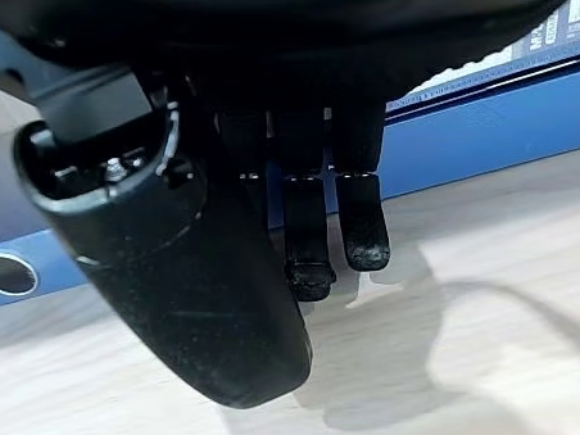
Is the point at x=431, y=350 farther from the camera than the point at x=449, y=64, or is it the other way around?
The point at x=431, y=350
How far away from the viewer does the point at x=235, y=229 sit (inches)?
2.8 inches
How far is the point at x=117, y=182 from where the picture was taken (inches)?
2.3 inches
